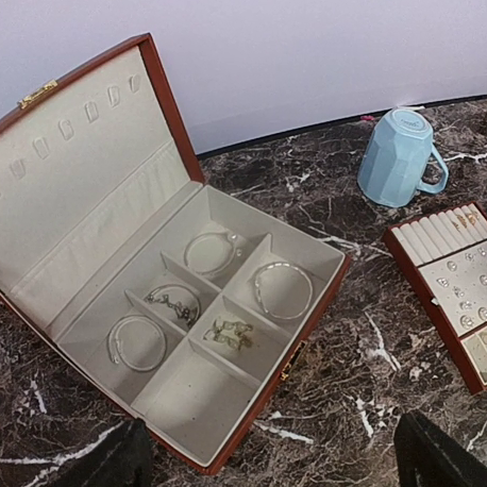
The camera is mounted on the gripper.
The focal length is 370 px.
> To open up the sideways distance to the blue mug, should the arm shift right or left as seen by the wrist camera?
left
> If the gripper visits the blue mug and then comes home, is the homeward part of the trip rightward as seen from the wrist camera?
no
